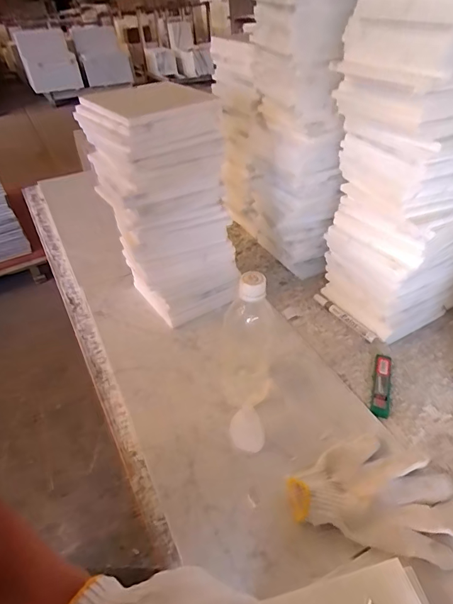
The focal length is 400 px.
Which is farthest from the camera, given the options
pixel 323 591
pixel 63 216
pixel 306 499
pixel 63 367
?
pixel 63 367

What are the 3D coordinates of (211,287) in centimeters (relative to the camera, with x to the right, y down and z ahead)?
(-2.6, -2.5, 71.4)

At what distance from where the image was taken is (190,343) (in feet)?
2.19

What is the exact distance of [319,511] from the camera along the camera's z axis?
0.44 m

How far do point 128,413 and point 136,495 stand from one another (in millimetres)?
121

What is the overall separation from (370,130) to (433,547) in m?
0.51

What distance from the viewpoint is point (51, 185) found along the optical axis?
1.31 m

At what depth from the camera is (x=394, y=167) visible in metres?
0.54

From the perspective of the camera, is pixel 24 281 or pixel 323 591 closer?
pixel 323 591

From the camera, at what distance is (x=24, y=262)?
214.7cm

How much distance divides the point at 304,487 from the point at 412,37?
1.664 ft

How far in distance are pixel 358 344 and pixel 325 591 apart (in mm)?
392

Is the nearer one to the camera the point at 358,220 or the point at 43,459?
the point at 358,220

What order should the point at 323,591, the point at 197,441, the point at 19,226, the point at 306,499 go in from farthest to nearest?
the point at 19,226, the point at 197,441, the point at 306,499, the point at 323,591

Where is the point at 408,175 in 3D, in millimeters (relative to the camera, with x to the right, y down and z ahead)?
(236, -164, 521)

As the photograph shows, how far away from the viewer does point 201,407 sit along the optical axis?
1.917 ft

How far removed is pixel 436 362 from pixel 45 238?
0.87 m

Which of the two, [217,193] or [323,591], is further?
[217,193]

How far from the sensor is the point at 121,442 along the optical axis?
0.55 m

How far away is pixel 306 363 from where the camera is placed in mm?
649

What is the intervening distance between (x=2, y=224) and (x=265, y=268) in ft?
5.58

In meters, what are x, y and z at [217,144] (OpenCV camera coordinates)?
(-0.013, -0.231, 0.589)

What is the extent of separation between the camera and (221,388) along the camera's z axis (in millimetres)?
579
